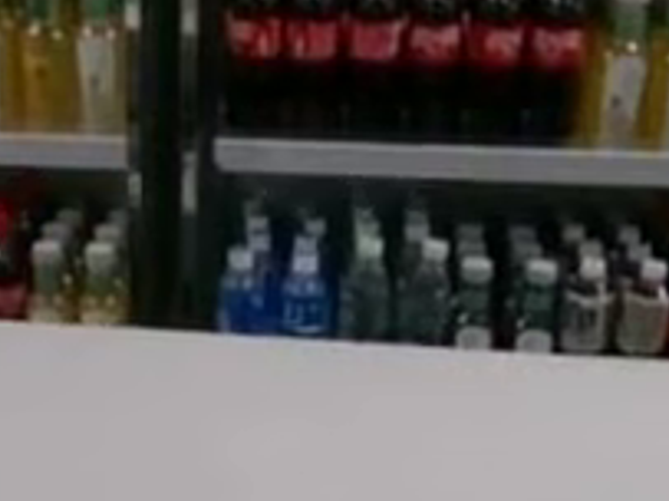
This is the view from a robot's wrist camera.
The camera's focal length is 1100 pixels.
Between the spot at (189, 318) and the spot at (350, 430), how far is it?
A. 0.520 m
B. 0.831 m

B. 0.831 m

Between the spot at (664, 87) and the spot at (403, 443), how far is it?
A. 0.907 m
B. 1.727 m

A. 0.907 m

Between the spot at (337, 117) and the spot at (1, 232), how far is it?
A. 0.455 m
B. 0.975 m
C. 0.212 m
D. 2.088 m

A. 0.455 m

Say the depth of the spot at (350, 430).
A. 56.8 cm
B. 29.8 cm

A. 56.8 cm

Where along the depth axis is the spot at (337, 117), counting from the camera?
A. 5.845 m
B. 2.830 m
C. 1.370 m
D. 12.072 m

C. 1.370 m

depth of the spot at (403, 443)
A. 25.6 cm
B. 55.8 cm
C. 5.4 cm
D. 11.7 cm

B. 55.8 cm

